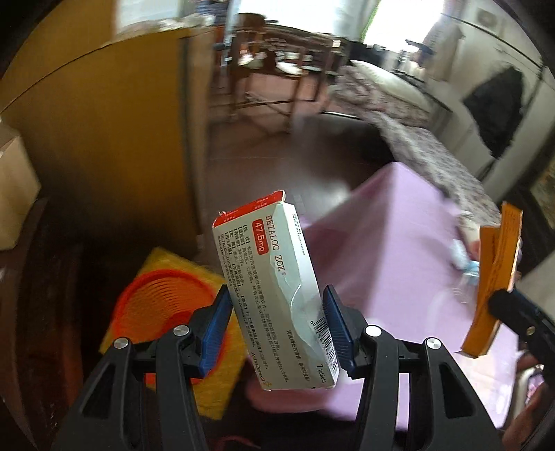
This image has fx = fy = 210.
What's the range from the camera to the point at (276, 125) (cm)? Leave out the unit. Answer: 138.1
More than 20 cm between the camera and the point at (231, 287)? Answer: no
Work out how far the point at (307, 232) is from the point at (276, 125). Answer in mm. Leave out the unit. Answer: 1052
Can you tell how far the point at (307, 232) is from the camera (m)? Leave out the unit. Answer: 0.688
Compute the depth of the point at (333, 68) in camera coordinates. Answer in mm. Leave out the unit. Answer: 2630
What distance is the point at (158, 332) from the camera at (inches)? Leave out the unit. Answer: 16.0
